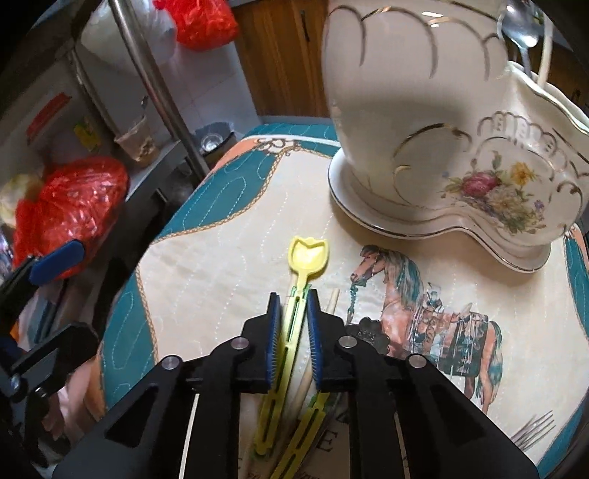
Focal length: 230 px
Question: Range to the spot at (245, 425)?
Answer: About 0.093 metres

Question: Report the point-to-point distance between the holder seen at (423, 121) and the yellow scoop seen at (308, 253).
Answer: About 0.102 metres

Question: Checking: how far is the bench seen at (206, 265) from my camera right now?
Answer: About 0.153 metres

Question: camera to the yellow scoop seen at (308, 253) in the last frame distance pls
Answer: About 0.144 metres

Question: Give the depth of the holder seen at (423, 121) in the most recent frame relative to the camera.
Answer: About 0.062 metres

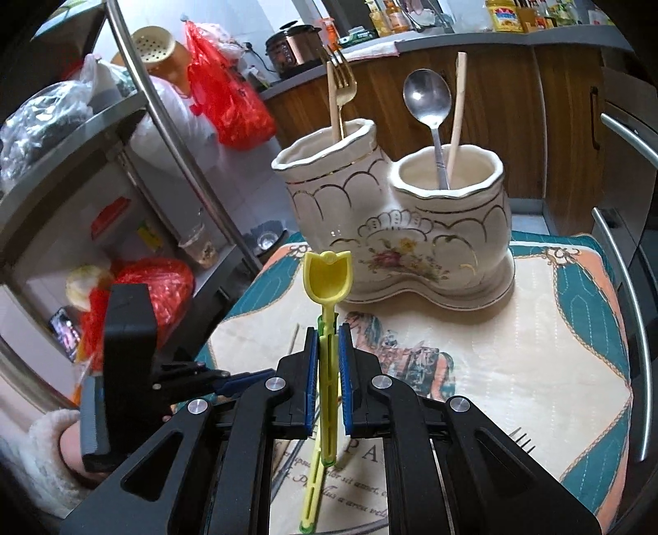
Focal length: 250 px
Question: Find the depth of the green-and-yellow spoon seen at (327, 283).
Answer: About 0.114 metres

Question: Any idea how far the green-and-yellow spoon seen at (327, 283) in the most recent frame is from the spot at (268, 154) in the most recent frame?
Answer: About 1.169 metres

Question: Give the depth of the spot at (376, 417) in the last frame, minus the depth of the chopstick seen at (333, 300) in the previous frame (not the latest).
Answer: -0.058 metres

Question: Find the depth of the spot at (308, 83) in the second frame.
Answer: About 0.843 metres

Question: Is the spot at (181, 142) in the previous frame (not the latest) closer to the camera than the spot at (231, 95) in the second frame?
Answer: Yes

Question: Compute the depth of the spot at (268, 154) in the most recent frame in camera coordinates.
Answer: About 1.093 metres

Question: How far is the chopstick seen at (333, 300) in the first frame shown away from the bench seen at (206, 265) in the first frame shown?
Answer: About 0.091 metres

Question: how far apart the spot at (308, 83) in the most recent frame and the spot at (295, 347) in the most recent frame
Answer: About 1.052 metres

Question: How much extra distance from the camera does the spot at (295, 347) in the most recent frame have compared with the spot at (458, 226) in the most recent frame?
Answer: About 0.104 metres

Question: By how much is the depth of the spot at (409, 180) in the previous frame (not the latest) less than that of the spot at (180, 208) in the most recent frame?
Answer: 0.653 metres

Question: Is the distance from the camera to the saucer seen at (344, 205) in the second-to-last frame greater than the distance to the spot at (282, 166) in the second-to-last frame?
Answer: No

